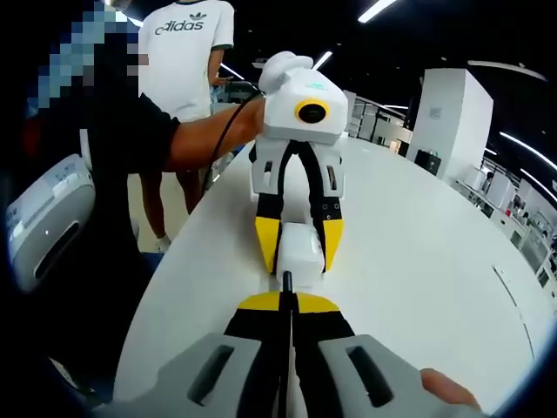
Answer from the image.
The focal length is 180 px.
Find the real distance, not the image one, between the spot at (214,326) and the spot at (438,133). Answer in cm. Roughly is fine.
about 337 cm
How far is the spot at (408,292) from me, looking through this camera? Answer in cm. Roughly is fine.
about 16 cm
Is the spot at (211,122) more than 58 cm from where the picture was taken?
no
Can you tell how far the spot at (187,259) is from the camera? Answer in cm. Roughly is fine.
about 15 cm
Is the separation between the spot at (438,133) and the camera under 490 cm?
yes
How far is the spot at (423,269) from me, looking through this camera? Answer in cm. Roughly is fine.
about 19 cm
